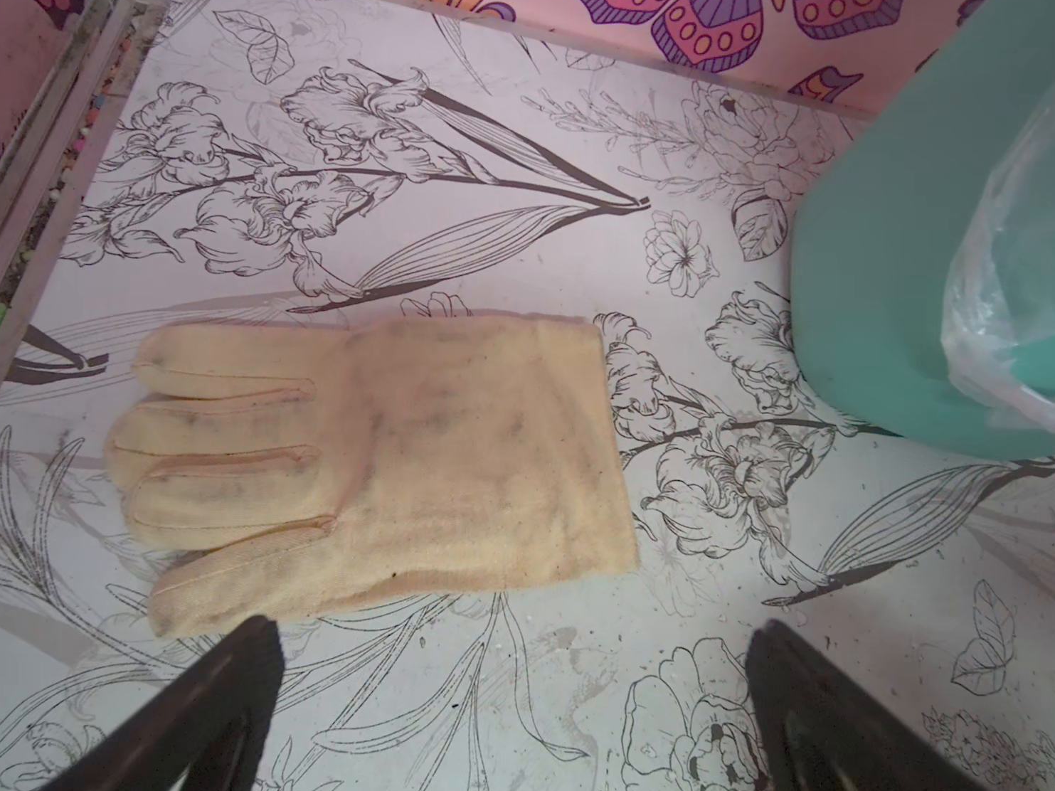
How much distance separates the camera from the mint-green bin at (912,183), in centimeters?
24.6 cm.

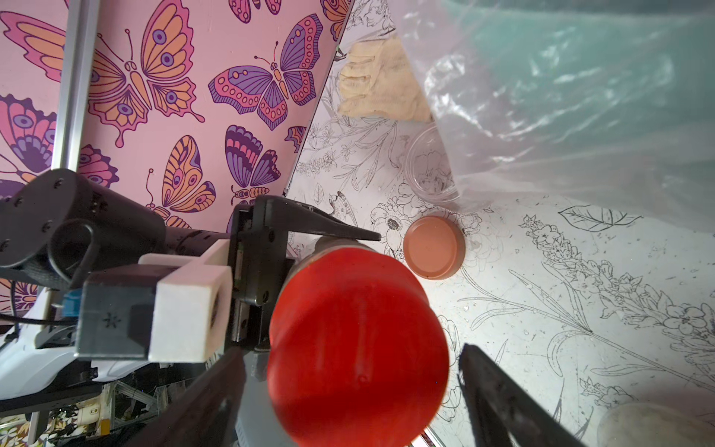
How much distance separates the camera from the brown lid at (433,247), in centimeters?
34.1 cm.

